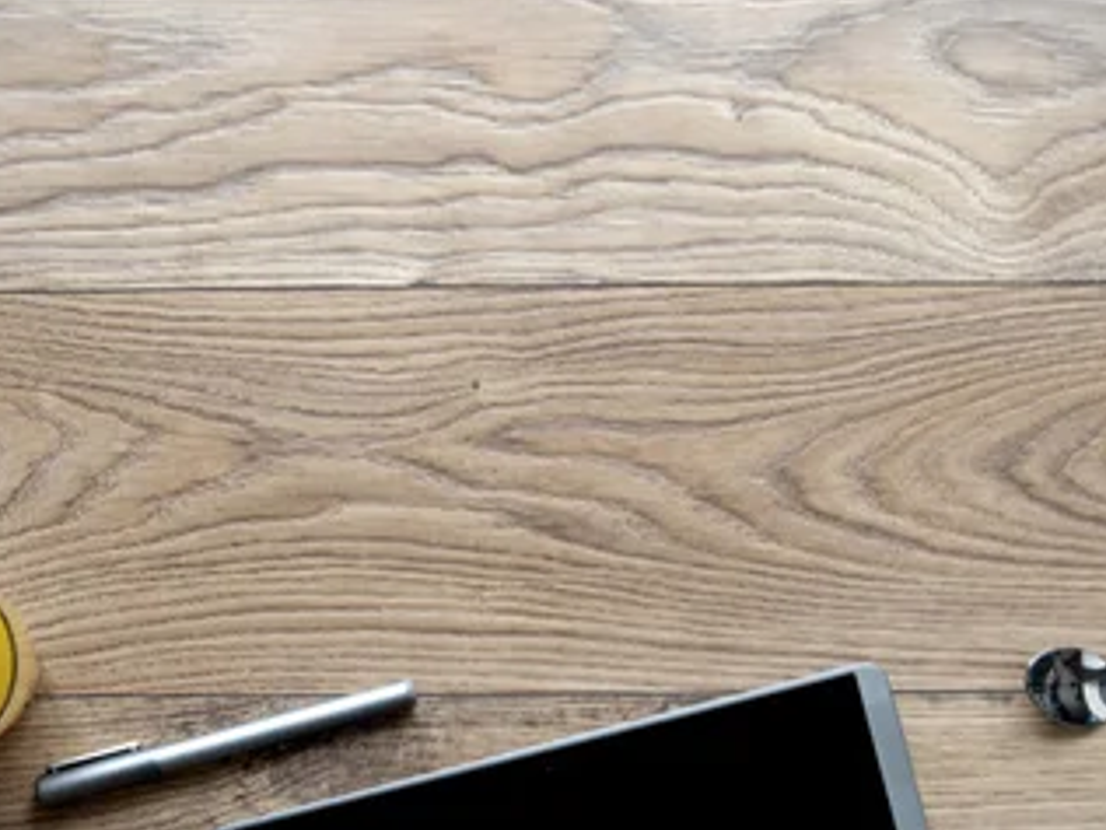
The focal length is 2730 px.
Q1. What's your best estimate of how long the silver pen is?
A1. 138mm

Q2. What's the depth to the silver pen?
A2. 980mm

